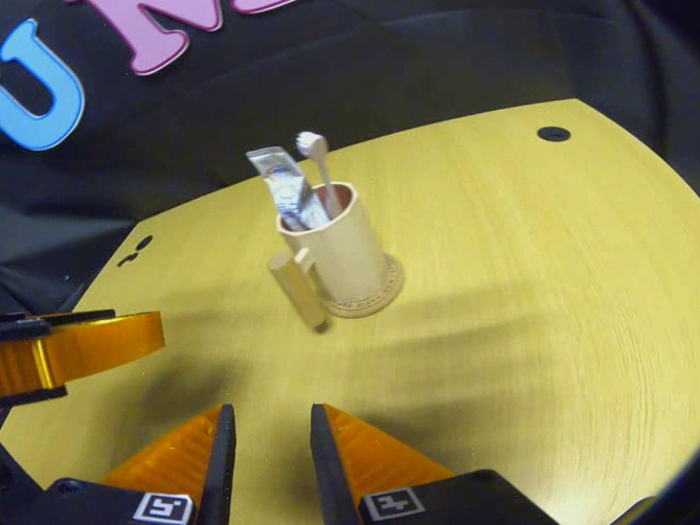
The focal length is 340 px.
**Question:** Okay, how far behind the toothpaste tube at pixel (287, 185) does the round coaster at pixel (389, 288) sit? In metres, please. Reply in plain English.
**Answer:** The offset in depth of the round coaster at pixel (389, 288) relative to the toothpaste tube at pixel (287, 185) is 0.051 m.

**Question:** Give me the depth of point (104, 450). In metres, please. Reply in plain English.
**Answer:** Along the camera's viewing axis, point (104, 450) is 0.265 m out.

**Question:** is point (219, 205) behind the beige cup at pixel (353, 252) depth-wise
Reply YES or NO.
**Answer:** YES.

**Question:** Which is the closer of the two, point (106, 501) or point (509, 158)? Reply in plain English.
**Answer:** Measured from the camera, the closer of point (106, 501) and point (509, 158) is point (106, 501).

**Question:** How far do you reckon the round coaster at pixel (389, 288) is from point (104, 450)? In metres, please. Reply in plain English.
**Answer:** The distance separating the round coaster at pixel (389, 288) and point (104, 450) is roughly 0.402 m.

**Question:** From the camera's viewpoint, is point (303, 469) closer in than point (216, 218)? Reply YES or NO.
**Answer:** YES.

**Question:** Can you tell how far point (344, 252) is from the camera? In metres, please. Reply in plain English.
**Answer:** Looking through the camera, point (344, 252) is about 0.287 m away.

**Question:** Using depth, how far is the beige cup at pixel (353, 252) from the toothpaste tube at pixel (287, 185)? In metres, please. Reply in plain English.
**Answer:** The beige cup at pixel (353, 252) and the toothpaste tube at pixel (287, 185) are 0.086 m apart.

